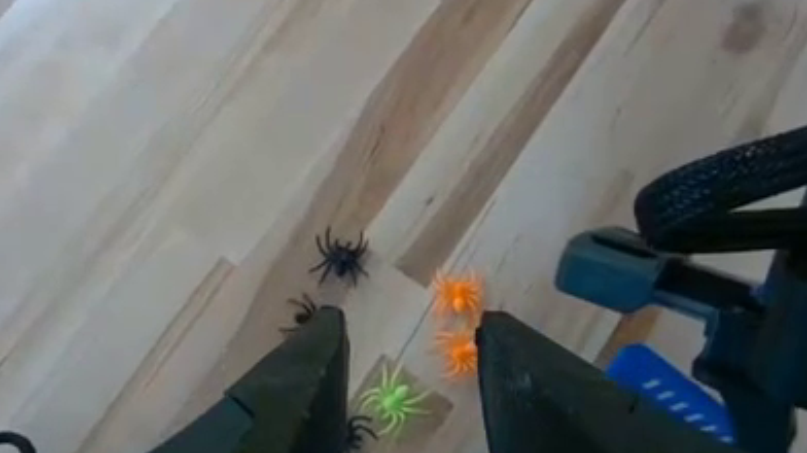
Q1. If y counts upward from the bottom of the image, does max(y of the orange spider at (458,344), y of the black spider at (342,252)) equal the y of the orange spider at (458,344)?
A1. No.

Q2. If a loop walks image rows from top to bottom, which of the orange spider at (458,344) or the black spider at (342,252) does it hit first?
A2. The black spider.

